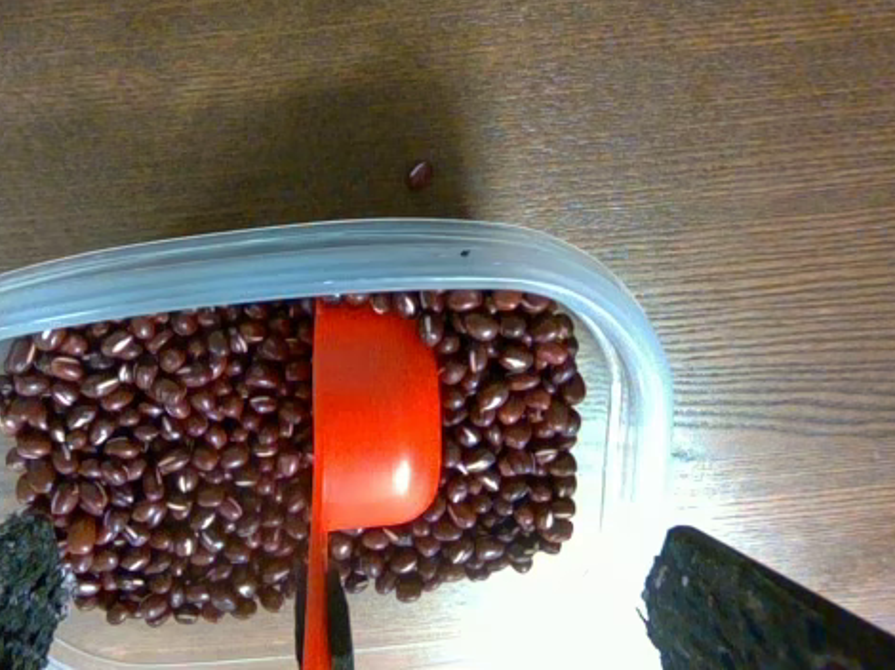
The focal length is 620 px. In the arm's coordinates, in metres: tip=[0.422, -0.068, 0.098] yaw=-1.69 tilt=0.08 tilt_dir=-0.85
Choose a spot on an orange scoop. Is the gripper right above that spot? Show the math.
Orange scoop: pixel (376, 364)
Going straight down, the gripper lands at: (353, 417)
Gap right in the image: about 0.006 m
Gap up in the image: about 0.010 m
Image right, in the arm's axes = (cos(yaw), sin(yaw)) = (cos(-1.69), sin(-1.69)) = (-0.119, -0.993)
Image up, in the arm's axes = (-sin(yaw), cos(yaw)) = (0.993, -0.119)
Move = gap right * image right + gap up * image up = 0.006 * (-0.119, -0.993) + 0.010 * (0.993, -0.119) = (0.009, -0.007) m
Goal = tip + move = (0.422, -0.068) + (0.009, -0.007) = (0.431, -0.075) m
Length of the move = sqrt(0.009^2 + (-0.007)^2) = 0.011 m
Lined up (within 0.02 m)? 0.011 < 0.02, so yes
